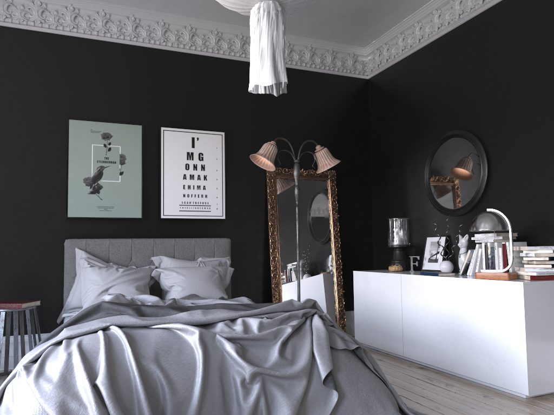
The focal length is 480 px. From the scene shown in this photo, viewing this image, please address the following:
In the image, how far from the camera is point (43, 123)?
16.7 ft

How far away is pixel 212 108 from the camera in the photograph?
5817 mm

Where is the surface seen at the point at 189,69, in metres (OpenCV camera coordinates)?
(-1.05, -1.77, 5.74)

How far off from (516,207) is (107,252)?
409 centimetres

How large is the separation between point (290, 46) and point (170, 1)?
1.64m

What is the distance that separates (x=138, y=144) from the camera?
17.7ft

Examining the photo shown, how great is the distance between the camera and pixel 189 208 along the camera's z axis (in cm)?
558

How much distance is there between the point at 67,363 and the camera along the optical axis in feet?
8.55

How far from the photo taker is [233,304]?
12.0ft

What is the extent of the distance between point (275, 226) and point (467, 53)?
286 cm

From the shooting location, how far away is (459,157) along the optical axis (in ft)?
16.7

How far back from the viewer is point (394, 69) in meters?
6.18

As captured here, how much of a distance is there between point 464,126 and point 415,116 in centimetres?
84

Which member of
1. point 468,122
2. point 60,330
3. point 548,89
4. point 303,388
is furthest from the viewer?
point 468,122

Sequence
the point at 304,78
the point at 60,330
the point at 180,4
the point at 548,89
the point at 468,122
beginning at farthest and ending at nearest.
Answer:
the point at 304,78, the point at 180,4, the point at 468,122, the point at 548,89, the point at 60,330

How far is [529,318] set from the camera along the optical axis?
3609 mm

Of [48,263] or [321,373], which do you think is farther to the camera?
[48,263]

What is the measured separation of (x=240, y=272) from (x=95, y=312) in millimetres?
2673

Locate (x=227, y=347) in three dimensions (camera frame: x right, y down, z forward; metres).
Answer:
(-0.30, 0.79, 2.89)

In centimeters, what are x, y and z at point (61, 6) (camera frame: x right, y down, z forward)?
(-232, -227, 518)

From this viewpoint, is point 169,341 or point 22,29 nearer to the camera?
point 169,341

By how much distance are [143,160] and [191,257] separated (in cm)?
123

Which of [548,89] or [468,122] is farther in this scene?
[468,122]
